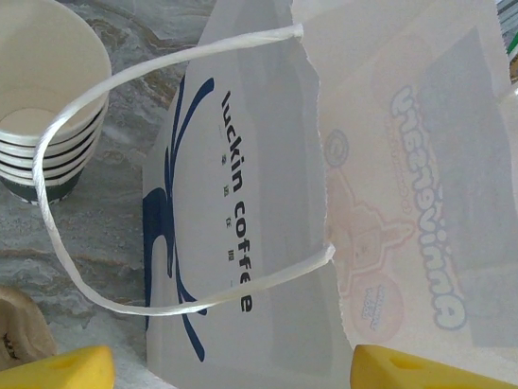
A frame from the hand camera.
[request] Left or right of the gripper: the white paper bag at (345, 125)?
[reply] right
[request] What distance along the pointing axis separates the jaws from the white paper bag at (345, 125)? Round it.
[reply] 20 centimetres
